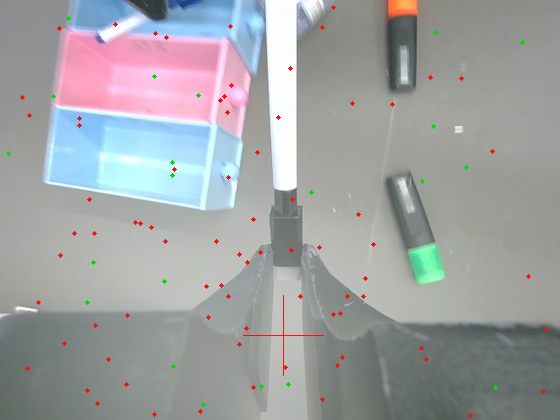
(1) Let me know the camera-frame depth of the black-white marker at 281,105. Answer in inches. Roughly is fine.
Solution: 5 in
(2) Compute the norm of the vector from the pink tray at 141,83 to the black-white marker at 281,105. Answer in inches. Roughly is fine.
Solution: 13 in
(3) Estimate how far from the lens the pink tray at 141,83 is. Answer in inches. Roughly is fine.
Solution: 15 in
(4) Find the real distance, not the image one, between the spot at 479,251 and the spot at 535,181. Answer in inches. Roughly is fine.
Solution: 3 in
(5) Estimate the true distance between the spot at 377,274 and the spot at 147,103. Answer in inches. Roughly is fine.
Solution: 12 in
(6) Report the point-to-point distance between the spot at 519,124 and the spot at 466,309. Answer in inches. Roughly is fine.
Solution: 7 in
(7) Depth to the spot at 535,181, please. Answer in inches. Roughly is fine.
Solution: 12 in
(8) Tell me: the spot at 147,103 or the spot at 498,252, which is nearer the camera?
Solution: the spot at 498,252
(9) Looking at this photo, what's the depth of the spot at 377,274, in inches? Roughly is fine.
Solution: 13 in
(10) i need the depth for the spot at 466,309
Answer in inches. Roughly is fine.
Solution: 13 in
